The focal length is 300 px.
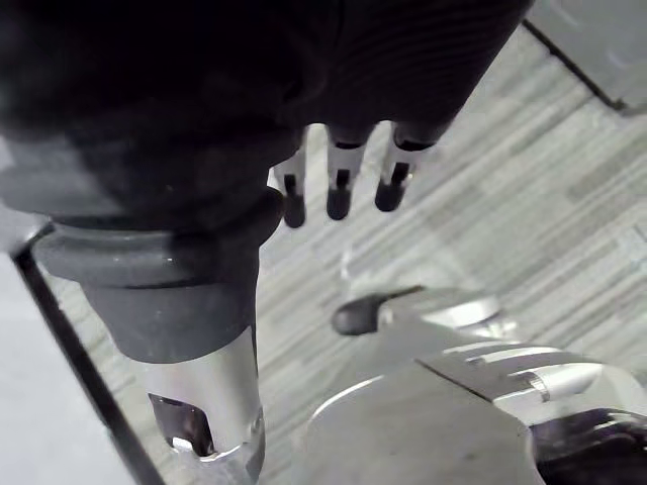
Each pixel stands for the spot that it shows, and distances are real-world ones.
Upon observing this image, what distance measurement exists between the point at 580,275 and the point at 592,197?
0.131 m

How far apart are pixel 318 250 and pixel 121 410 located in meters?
0.540

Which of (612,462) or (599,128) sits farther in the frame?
(599,128)

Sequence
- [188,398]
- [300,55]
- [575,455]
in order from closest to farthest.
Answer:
[300,55] → [188,398] → [575,455]

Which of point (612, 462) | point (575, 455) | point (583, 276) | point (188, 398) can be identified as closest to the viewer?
point (188, 398)

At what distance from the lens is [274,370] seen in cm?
58.7

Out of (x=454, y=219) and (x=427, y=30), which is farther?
(x=454, y=219)

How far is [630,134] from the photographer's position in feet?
1.634

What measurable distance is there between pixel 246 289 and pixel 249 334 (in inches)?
0.58

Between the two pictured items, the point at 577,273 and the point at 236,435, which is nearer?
the point at 236,435

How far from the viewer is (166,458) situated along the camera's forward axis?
2.038ft

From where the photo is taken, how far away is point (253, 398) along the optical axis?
84 millimetres

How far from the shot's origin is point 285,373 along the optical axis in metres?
0.582

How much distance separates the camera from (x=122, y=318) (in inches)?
2.42

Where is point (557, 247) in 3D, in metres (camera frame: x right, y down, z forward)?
(0.403, -0.011, 0.507)

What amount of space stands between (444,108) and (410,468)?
0.339 feet

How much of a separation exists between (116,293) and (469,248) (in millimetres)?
565

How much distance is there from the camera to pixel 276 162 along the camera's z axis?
6.0 centimetres

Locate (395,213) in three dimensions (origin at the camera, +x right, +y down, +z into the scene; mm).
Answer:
(149, -73, 562)

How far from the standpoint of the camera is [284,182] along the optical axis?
5.76 inches

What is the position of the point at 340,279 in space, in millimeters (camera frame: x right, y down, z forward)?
(48, 48, 572)

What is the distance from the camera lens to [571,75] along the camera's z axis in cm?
52.4

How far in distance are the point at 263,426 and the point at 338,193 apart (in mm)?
119
